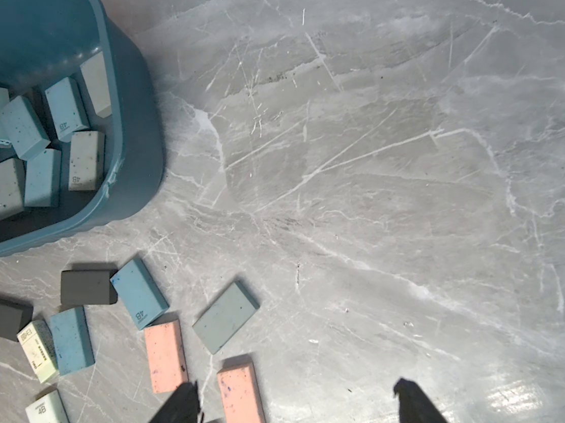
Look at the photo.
1. If the camera wanted to lean toward the black eraser seen at column 1, row 316, which way would it lean, right or left?
Left.
2. If a caption for this image read 'the grey rectangular eraser seen at column 232, row 309 is on the right, the black eraser seen at column 1, row 316 is on the left', would the caption contain an error?
No.
3. If the items were listed from top to bottom as they appear in the image, would the black eraser seen at column 1, row 316 come before the pink eraser seen at column 235, row 380?
Yes.
